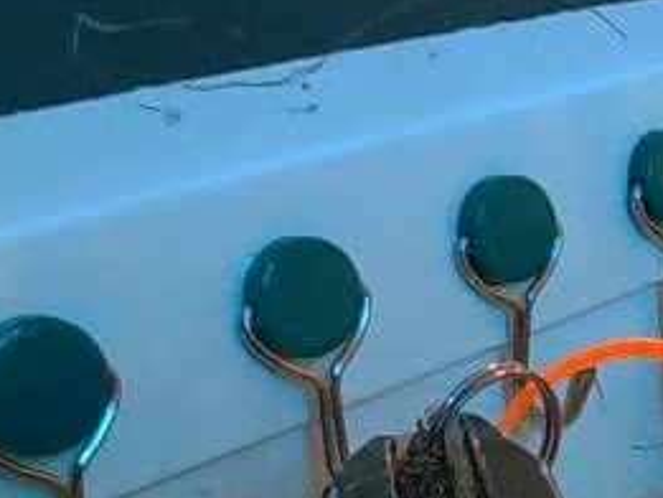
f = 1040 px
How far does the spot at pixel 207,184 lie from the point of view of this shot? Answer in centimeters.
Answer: 13.5 centimeters
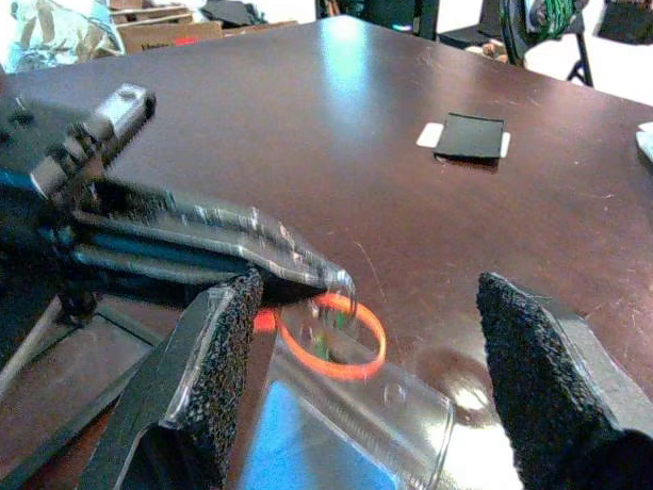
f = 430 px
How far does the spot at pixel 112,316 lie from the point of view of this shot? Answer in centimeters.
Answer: 23.4 centimeters
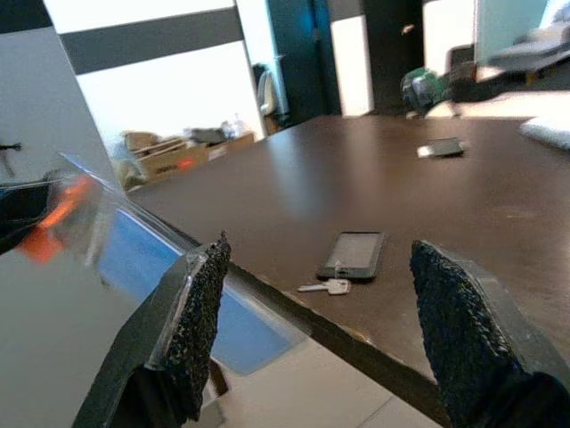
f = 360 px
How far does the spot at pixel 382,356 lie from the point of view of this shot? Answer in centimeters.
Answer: 27.5 centimeters
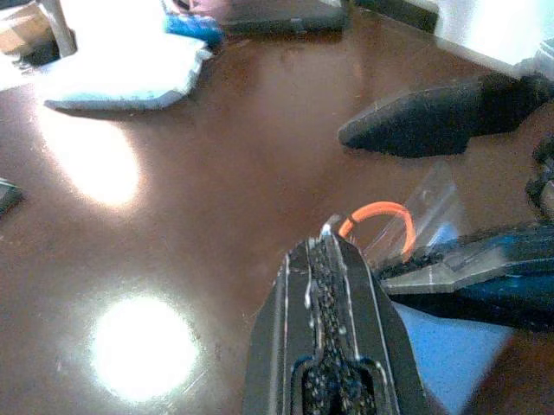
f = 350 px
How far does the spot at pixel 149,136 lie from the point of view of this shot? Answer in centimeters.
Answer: 34.9 centimeters
